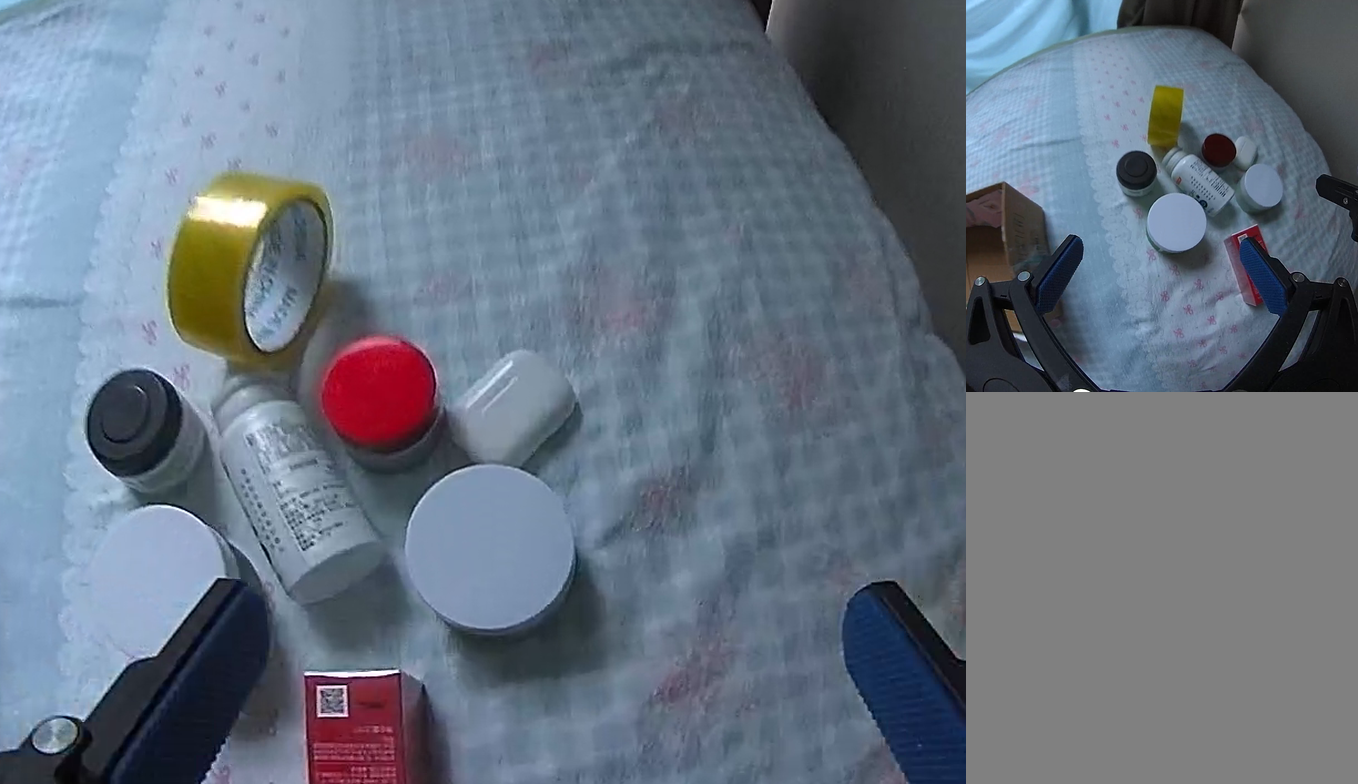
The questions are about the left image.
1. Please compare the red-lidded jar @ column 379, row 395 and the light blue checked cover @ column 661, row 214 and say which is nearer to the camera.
red-lidded jar
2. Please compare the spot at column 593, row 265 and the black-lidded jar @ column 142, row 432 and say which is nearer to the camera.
black-lidded jar @ column 142, row 432
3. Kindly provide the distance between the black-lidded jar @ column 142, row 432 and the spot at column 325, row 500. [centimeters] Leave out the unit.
9.8
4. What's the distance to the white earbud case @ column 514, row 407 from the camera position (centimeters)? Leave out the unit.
31.2
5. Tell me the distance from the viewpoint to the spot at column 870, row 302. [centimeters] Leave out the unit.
34.1
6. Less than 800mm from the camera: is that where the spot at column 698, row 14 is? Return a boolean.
true
